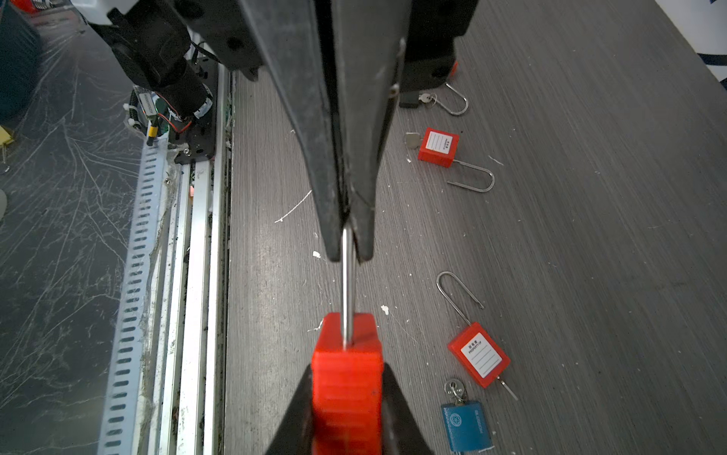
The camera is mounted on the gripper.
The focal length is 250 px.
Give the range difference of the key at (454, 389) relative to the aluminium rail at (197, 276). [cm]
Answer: Approximately -6.7 cm
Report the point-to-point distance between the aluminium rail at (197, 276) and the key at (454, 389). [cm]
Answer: Approximately 32.9 cm
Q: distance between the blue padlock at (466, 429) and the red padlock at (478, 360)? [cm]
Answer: Approximately 6.0 cm
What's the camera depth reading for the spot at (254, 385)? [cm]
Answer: Approximately 28.5 cm
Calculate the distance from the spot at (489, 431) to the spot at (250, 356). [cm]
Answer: Approximately 26.4 cm
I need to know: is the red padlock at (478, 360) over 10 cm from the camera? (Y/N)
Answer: Y
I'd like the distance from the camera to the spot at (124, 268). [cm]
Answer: Approximately 33.9 cm
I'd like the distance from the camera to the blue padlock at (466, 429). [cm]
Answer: Approximately 24.5 cm
